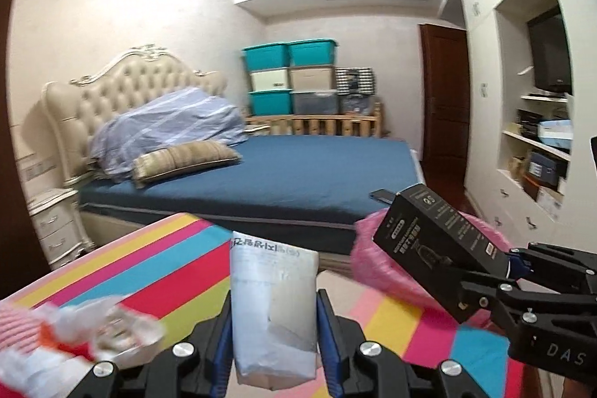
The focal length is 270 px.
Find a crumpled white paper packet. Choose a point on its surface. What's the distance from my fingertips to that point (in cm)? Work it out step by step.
Where the fingertips would meet: pixel (278, 302), depth ≈ 13.1 cm
Crumpled white paper packet: pixel (274, 304), depth ≈ 9.9 cm
Ahead = object depth − fingertip depth = 9.9 − 13.1 = -3.2 cm
Right of the fingertips ≈ -0.1 cm
Down from the fingertips ≈ -0.8 cm
Straight-line distance = √(ahead² + right² + down²) = √((-3.2)² + (-0.1)² + (-0.8)²) = 3.3 cm
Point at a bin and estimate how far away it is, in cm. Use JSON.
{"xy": [385, 268], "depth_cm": 28.9}
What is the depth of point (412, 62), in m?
2.953
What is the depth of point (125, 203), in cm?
127.4
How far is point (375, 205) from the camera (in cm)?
81.2
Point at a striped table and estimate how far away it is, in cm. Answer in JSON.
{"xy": [190, 259], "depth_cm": 36.6}
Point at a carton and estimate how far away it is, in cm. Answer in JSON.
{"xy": [434, 241], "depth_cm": 13.8}
